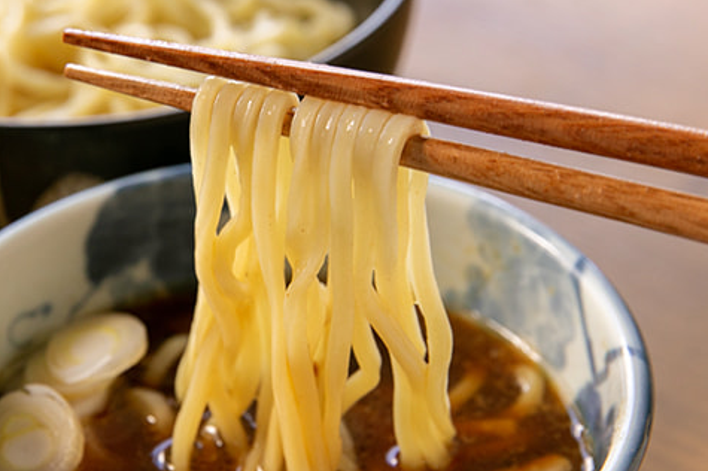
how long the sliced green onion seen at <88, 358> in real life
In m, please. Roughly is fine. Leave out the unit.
0.02
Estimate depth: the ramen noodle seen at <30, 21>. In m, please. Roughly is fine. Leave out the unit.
0.40
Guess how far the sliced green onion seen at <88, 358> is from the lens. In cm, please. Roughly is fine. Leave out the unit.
31
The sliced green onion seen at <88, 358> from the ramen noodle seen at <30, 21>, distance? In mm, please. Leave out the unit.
112
